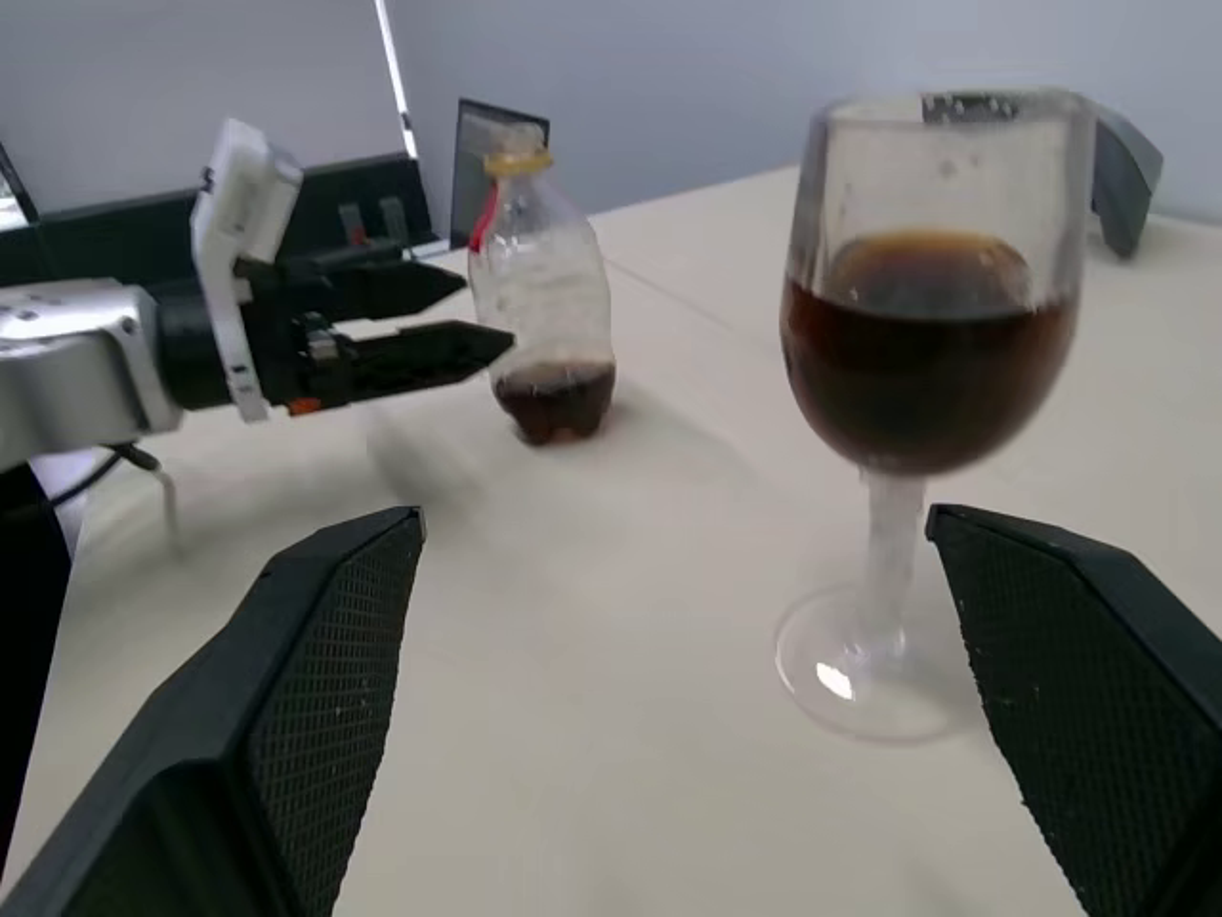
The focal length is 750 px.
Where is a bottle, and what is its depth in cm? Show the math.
Position in the image: (537, 272)
Edges: (508, 127), (570, 438)
Span in pixels = sqrt((570 - 508)^2 + (438 - 127)^2) = 317 px
Real span: about 16.3 cm
Depth = focal length * real span / span in pixels = 750 * 16.3 / 317 = 38.6 cm
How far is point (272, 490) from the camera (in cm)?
41.9
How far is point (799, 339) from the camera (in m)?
0.204
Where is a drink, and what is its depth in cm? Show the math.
Position in the image: (554, 400)
Edges: (501, 404), (610, 404)
Span in pixels = 610 - 501 = 109 px
Real span: about 6.0 cm
Depth = focal length * real span / span in pixels = 750 * 6.0 / 109 = 41.3 cm
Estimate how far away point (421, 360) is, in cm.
35.2
